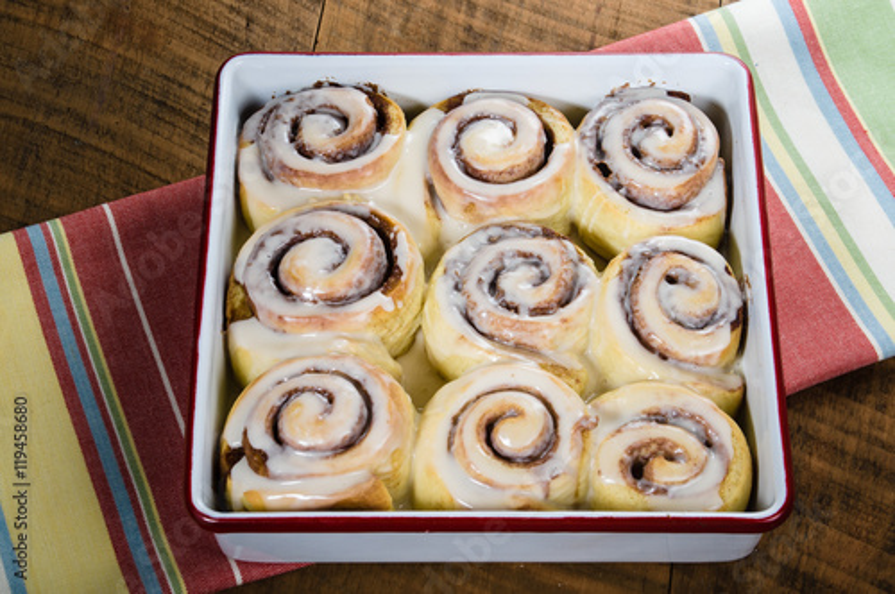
**How wide should I open the fingers to get around the cinnamon roll at [324, 287] (mm)?**
76 mm

**For this image, determine the depth of the cinnamon roll at [324, 287]. (Unit: mm)**
588 mm

